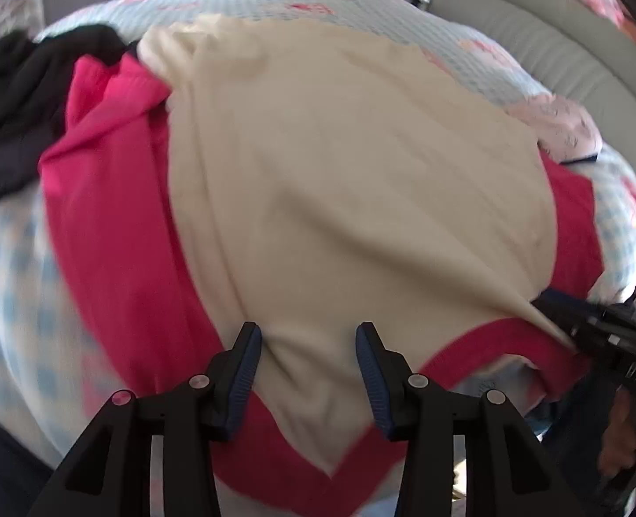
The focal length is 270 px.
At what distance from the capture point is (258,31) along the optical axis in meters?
0.317

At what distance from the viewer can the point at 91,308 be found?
85 mm

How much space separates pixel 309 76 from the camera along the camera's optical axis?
0.229 metres

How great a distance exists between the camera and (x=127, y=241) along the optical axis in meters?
0.102

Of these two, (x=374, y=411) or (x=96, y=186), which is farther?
(x=96, y=186)

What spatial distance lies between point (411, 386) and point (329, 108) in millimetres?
197

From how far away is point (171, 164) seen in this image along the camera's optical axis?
0.134 meters

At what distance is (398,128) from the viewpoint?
0.653 feet

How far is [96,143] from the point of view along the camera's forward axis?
0.125 meters

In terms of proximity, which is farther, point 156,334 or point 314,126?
point 314,126

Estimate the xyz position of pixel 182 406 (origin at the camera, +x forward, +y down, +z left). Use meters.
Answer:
(0.060, 0.040, 0.036)

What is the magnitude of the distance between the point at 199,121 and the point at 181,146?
2.3 cm

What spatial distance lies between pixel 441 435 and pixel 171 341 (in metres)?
0.095

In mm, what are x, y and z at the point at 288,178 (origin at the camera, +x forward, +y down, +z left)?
(141, -43, 15)

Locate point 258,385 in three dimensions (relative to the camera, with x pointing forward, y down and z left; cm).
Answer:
(9.9, 5.1, 2.3)

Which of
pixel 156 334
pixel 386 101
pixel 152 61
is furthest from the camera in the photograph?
pixel 386 101

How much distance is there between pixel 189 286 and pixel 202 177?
0.200 ft

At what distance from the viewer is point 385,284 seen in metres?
0.126

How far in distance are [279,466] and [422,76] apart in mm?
446

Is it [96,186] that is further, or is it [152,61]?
[152,61]

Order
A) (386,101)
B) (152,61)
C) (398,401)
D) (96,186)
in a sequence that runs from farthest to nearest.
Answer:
(386,101) → (152,61) → (96,186) → (398,401)

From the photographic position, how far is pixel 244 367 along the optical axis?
8.3 cm

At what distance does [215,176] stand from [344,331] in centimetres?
10.1
